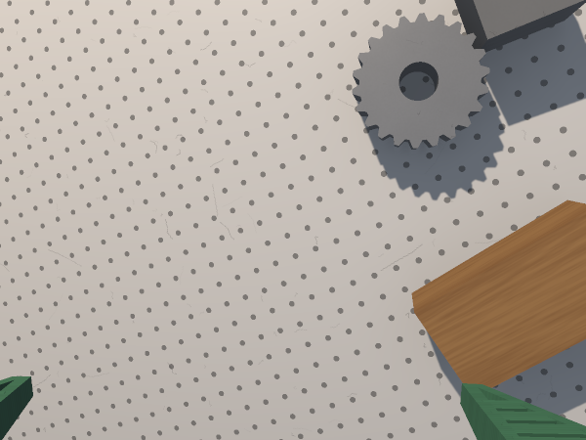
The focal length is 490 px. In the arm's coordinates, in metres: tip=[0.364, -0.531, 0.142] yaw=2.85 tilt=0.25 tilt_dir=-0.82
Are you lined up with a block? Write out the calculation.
Block: pixel (512, 299)
Where the gripper would land: (327, 265)
Gap right in the picture ≈ 0.081 m
Gap up in the picture ≈ -0.003 m
Picture right, in the arm's axes = (cos(yaw), sin(yaw)) = (cos(2.85), sin(2.85)) = (-0.958, 0.287)
Picture up, in the arm's axes = (-sin(yaw), cos(yaw)) = (-0.287, -0.958)
Move = gap right * picture right + gap up * picture up = 0.081 * (-0.958, 0.287) + (-0.003) * (-0.287, -0.958) = (-0.077, 0.026) m
New position = tip + move = (0.364, -0.531) + (-0.077, 0.026) = (0.287, -0.505) m
Distance to move = sqrt((-0.077)^2 + 0.026^2) = 0.081 m
Lined up (within 0.02 m)? 0.081 >= 0.02, so no
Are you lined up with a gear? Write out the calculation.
Gear: pixel (431, 59)
Where the gripper would land: (327, 265)
Gap right in the picture ≈ 0.047 m
Gap up in the picture ≈ 0.099 m
Picture right, in the arm's axes = (cos(yaw), sin(yaw)) = (cos(2.85), sin(2.85)) = (-0.958, 0.287)
Picture up, in the arm's axes = (-sin(yaw), cos(yaw)) = (-0.287, -0.958)
Move = gap right * picture right + gap up * picture up = 0.047 * (-0.958, 0.287) + 0.099 * (-0.287, -0.958) = (-0.073, -0.081) m
New position = tip + move = (0.364, -0.531) + (-0.073, -0.081) = (0.291, -0.612) m
Distance to move = sqrt((-0.073)^2 + (-0.081)^2) = 0.109 m
Lined up (within 0.02 m)? 0.109 >= 0.02, so no
